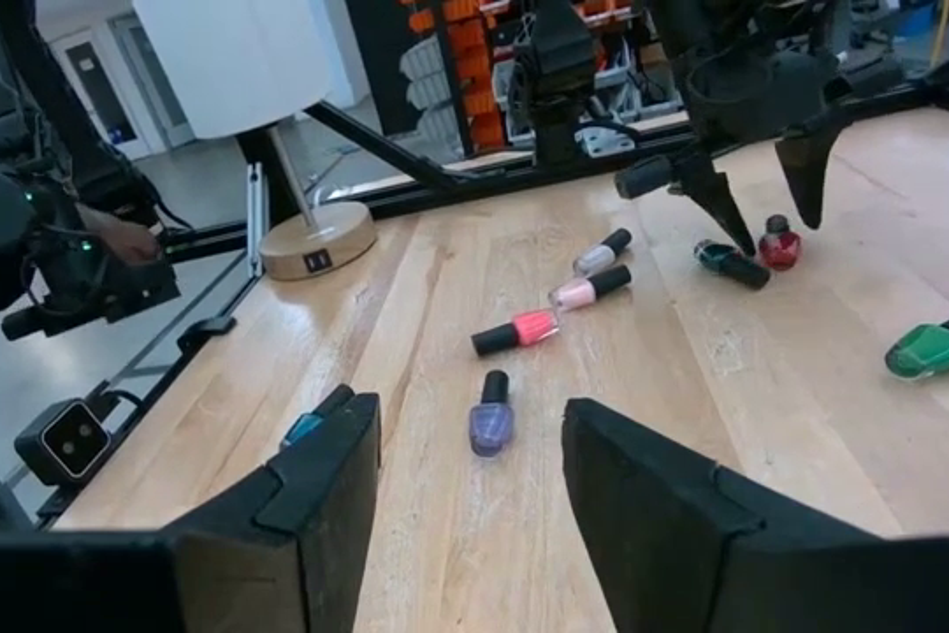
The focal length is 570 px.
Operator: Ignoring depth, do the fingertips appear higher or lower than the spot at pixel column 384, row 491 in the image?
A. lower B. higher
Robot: B
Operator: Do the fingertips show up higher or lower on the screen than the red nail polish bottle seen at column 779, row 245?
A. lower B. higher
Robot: A
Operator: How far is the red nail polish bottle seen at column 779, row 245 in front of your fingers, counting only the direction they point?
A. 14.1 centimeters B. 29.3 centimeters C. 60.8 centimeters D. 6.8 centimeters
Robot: B
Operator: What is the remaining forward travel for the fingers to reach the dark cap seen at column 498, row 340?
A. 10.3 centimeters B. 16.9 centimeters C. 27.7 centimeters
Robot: C
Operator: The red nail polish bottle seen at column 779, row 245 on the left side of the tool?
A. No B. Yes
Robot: A
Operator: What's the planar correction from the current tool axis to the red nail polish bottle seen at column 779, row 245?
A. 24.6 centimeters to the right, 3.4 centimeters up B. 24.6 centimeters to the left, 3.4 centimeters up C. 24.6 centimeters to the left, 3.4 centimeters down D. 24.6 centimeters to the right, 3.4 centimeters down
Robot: D
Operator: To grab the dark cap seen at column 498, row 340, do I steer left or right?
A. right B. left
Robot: A
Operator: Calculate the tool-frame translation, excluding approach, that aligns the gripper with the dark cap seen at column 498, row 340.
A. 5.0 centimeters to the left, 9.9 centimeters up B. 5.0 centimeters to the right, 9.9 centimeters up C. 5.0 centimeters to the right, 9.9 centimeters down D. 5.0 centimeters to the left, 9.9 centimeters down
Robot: C
